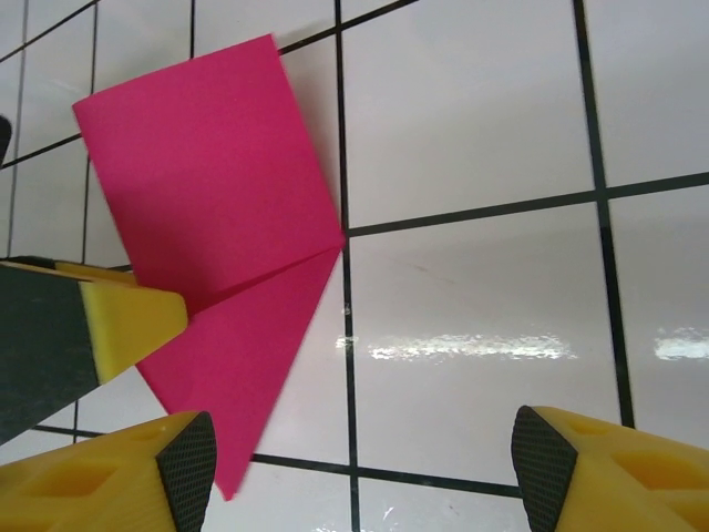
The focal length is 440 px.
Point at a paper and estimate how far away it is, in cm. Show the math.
Position in the image: (211, 188)
Opposite edges: (172, 66), (272, 409)
Size in the image = sqrt((272 - 172)**2 + (409 - 66)**2) = 357 px
Actual size ~ 15.7 cm
Depth = focal length * actual size / size in the image = 440 * 15.7 / 357 = 19.4 cm
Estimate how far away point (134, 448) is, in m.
0.07
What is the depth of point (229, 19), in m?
0.24
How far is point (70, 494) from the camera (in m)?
0.07
